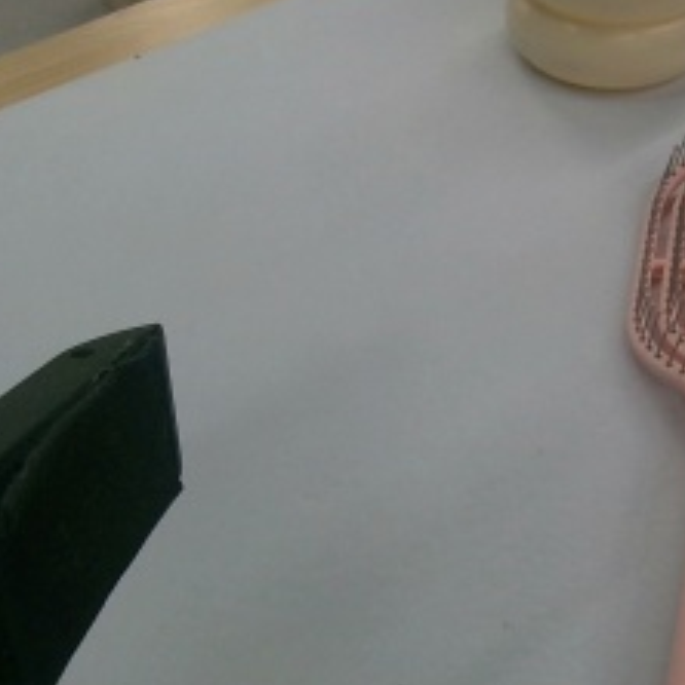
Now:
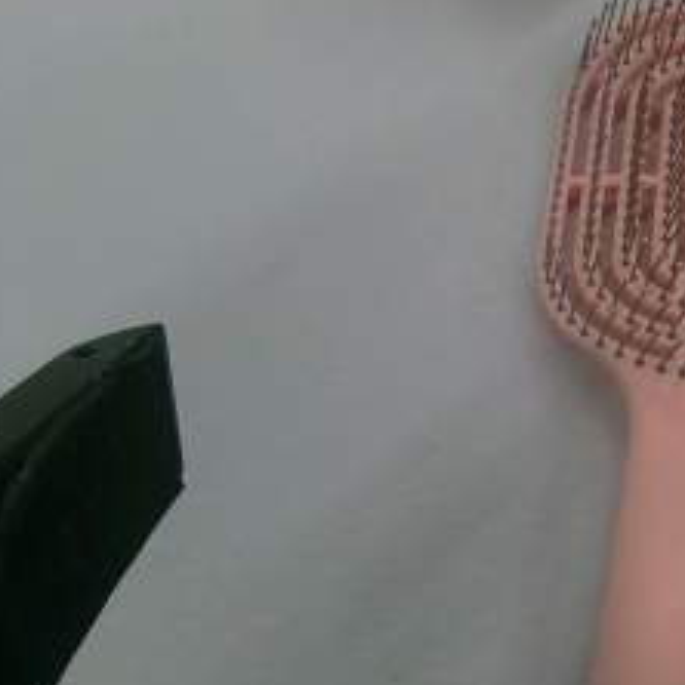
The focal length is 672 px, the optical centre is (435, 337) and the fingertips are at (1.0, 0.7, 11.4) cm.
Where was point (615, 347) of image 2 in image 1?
out of view
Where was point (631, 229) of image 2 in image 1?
out of view
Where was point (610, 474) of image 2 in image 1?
out of view
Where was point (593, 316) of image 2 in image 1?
[675, 353]
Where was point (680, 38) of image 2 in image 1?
out of view
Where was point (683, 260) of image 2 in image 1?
out of view
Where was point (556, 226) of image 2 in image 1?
[644, 293]
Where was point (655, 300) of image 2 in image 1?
out of view
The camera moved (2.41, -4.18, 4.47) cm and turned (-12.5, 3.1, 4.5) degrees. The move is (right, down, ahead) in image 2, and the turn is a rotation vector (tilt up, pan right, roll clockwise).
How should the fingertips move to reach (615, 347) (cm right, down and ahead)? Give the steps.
Same point in image 1: out of view, so can't triangulate
Depth ~ 16.3 cm
Right of the camera = (x - centre x) * depth / focal length = (615 - 435) * 16.3 / 672 = 4.4 cm
Down from the camera = (y - centre y) * depth / focal length = (347 - 337) * 16.3 / 672 = 0.2 cm
Offset = (right, down, depth) - fingertips = (4.4, 0.2, 16.3) - (1.0, 0.7, 11.4) = (3.4, -0.5, 4.9) cm
Between the fingers? no
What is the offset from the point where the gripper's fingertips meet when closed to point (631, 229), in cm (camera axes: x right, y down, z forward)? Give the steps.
Same point in image 1: out of view, so can't triangulate
Depth ~ 17.8 cm
Right of the camera = (x - centre x) * depth / focal length = (631 - 435) * 17.8 / 672 = 5.2 cm
Down from the camera = (y - centre y) * depth / focal length = (229 - 337) * 17.8 / 672 = -2.9 cm
Offset = (right, down, depth) - fingertips = (5.2, -2.9, 17.8) - (1.0, 0.7, 11.4) = (4.2, -3.6, 6.4) cm
Between the fingers? no
